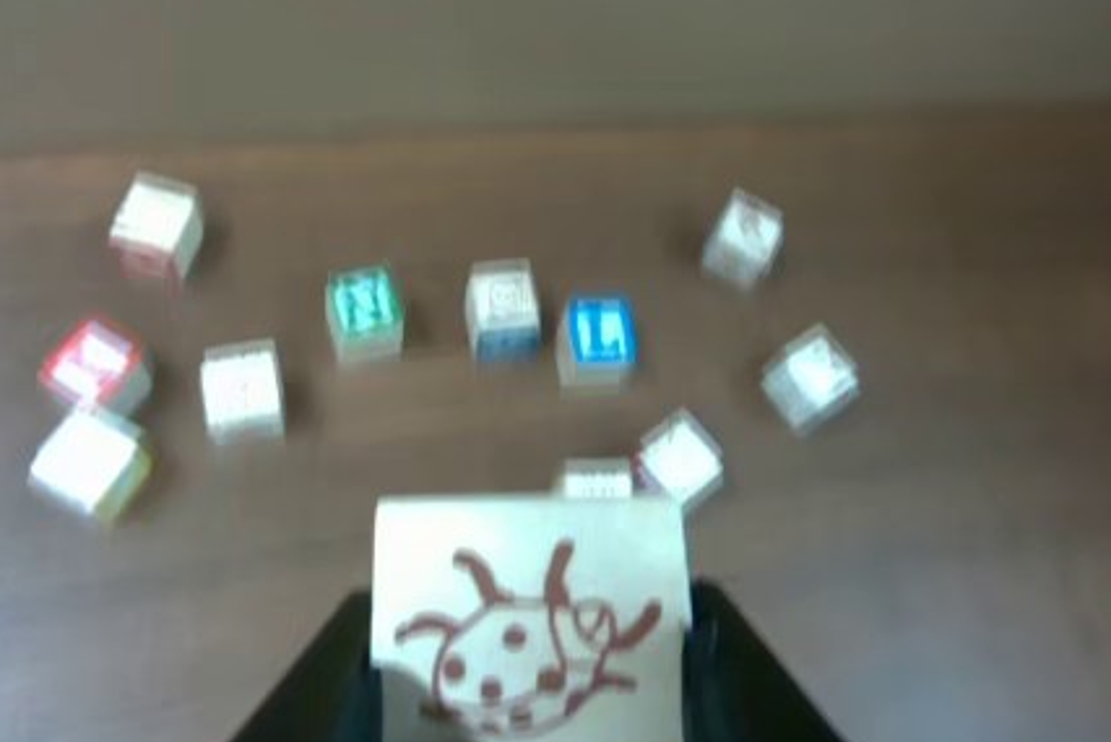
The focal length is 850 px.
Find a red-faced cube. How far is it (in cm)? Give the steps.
Position in the image: (94, 373)
Endpoints: (66, 339), (134, 407)
Span in pixels = √((134 - 66)² + (407 - 339)²) = 96 px
Actual span ≈ 4.0 cm
Depth = focal length · actual span / span in pixels = 850 · 4.0 / 96 = 35.4 cm
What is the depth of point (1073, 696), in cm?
40.1
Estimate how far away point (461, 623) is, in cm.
8.1
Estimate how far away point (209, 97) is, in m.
0.431
